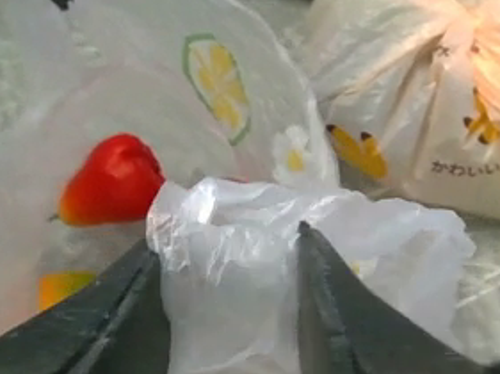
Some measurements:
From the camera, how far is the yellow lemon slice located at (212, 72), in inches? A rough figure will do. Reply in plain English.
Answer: In this image, the depth of the yellow lemon slice located at (212, 72) is roughly 15 inches.
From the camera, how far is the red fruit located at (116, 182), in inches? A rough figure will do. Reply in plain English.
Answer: In this image, the depth of the red fruit located at (116, 182) is roughly 19 inches.
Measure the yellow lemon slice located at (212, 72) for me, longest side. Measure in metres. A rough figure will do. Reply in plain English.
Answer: At its longest, the yellow lemon slice located at (212, 72) measures roughly 0.06 metres.
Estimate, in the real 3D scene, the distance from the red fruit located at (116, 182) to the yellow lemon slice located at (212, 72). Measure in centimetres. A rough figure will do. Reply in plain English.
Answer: The red fruit located at (116, 182) and the yellow lemon slice located at (212, 72) are 14 centimetres apart.
